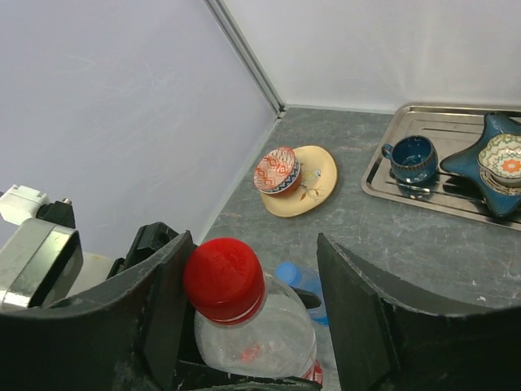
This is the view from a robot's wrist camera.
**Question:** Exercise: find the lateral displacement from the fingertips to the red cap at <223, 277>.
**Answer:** 12 mm to the left

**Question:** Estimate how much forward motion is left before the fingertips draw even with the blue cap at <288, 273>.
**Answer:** around 114 mm

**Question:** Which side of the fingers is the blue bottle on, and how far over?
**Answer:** 65 mm to the right

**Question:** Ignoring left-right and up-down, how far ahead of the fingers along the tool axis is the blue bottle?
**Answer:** around 114 mm

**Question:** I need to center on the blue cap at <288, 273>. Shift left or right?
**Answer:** right

